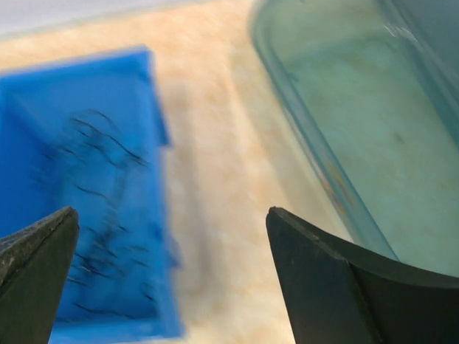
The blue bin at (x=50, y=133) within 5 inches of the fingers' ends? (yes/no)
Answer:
No
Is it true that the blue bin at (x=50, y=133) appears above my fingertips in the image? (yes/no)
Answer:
Yes
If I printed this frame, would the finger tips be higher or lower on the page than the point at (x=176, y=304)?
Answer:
Higher
